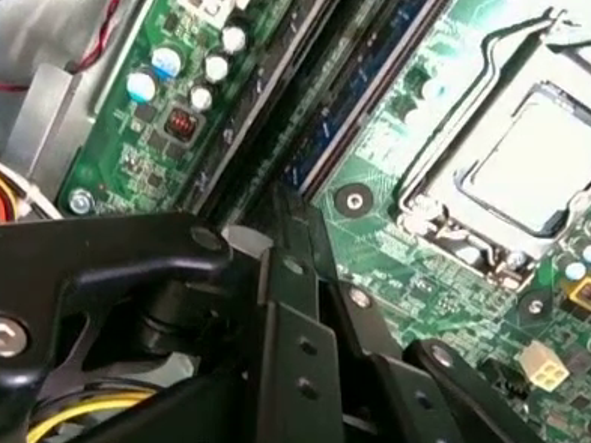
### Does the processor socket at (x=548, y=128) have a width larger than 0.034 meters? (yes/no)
yes

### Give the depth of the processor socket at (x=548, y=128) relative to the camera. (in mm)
168 millimeters

